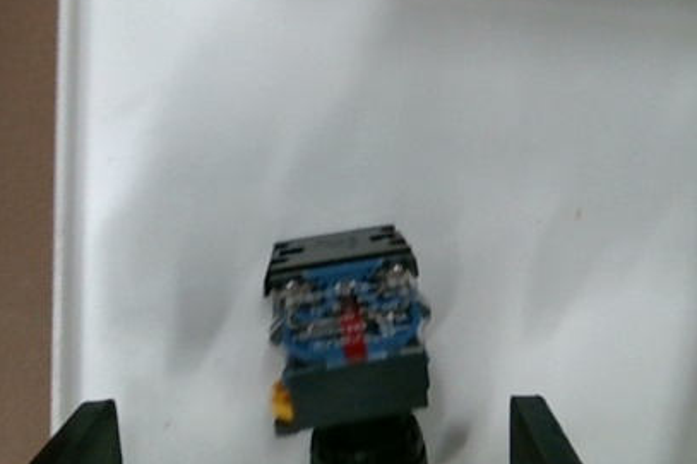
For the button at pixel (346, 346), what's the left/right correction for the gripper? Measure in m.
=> right by 0.008
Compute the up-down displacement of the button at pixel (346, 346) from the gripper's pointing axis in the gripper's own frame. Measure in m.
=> up by 0.021
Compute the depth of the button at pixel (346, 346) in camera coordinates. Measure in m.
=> 0.151
